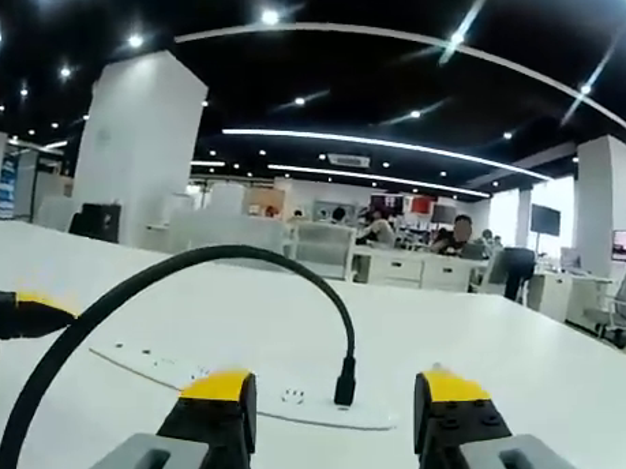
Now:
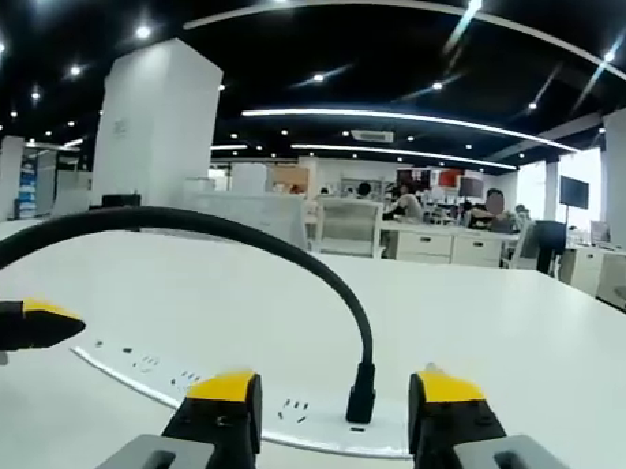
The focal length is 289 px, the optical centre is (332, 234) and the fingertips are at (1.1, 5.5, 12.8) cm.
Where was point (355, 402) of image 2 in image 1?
[341, 388]
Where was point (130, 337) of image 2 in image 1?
[122, 333]
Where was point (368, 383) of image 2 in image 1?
[351, 373]
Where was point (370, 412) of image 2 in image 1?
[352, 396]
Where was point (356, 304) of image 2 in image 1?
[343, 307]
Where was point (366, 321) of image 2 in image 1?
[350, 322]
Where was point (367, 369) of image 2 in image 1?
[350, 362]
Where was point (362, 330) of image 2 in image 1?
[347, 328]
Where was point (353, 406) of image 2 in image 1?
[340, 392]
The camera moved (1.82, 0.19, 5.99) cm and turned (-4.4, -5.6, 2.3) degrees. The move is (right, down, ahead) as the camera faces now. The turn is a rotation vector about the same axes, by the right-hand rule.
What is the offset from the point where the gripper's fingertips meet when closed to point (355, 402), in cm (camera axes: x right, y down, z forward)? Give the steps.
Same point in image 1: (341, 388)
Lens distortion: too large to triangulate
Depth ~ 15.4 cm
Right of the camera ~ 1.4 cm
Down from the camera ~ 10.3 cm
From the fingertips = (right, down, depth) - fingertips = (1.4, 10.3, 15.4) - (1.1, 5.5, 12.8) = (0.3, 4.8, 2.6) cm
Between the fingers? no
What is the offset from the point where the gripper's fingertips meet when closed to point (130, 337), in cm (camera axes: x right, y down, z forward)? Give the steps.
Same point in image 1: (122, 333)
Lens distortion: too large to triangulate
Depth ~ 21.9 cm
Right of the camera ~ -19.8 cm
Down from the camera ~ 10.1 cm
From the fingertips = (right, down, depth) - fingertips = (-19.8, 10.1, 21.9) - (1.1, 5.5, 12.8) = (-20.9, 4.6, 9.1) cm
Between the fingers? no
